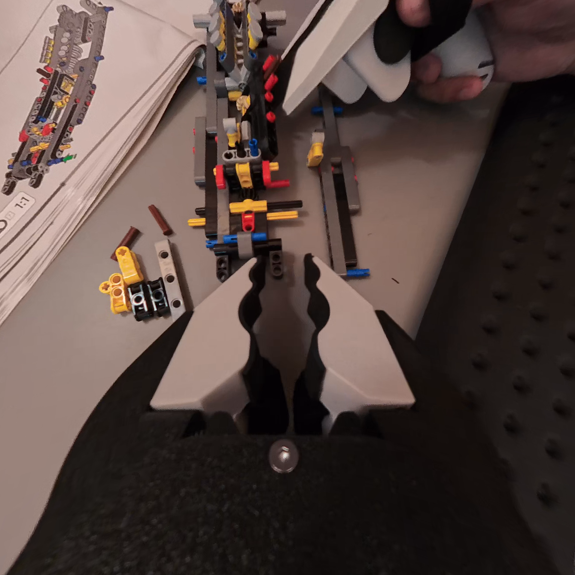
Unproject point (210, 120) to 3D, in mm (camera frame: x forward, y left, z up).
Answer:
(171, 55, 118)

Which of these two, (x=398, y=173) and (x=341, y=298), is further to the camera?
(x=398, y=173)

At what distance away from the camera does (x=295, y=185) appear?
0.176 meters

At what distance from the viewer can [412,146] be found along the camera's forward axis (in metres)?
0.193

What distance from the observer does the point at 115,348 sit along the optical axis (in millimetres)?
138

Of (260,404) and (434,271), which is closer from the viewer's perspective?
(260,404)

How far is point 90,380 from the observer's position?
13.3 centimetres

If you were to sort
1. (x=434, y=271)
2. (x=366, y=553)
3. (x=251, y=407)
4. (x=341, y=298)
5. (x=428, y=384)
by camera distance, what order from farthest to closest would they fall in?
1. (x=434, y=271)
2. (x=251, y=407)
3. (x=341, y=298)
4. (x=428, y=384)
5. (x=366, y=553)

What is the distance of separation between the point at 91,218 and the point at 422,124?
25.8 cm

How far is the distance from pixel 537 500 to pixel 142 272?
23.9 cm

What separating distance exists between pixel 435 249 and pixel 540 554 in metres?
0.160

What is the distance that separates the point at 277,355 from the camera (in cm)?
14.4

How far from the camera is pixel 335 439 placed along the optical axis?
5.2 cm

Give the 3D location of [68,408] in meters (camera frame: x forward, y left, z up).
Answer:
(0.129, 0.116, -0.064)

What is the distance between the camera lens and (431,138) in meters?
0.196

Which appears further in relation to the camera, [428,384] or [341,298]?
[341,298]

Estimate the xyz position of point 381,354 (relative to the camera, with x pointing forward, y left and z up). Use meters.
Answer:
(0.077, -0.030, -0.021)

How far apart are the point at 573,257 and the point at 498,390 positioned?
103 mm

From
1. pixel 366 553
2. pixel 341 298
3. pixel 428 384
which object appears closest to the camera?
pixel 366 553

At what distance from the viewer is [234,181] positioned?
153 millimetres

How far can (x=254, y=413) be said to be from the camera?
13.4 centimetres

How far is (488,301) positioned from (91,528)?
181 millimetres

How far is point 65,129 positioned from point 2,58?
0.073 metres
